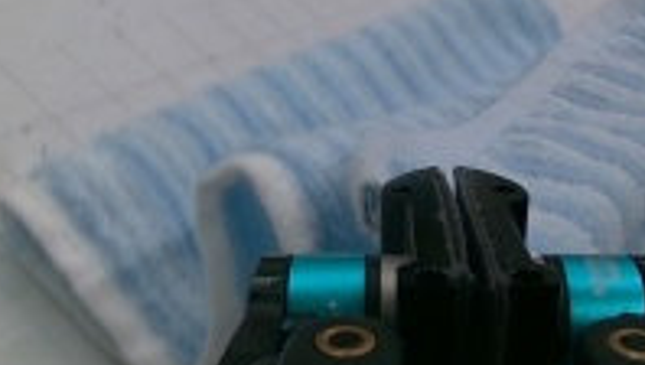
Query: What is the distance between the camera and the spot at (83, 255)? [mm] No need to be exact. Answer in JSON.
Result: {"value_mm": 157}
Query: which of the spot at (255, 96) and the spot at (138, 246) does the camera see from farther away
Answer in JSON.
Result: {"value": "spot at (255, 96)"}
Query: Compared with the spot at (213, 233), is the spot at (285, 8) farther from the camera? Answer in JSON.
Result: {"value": true}
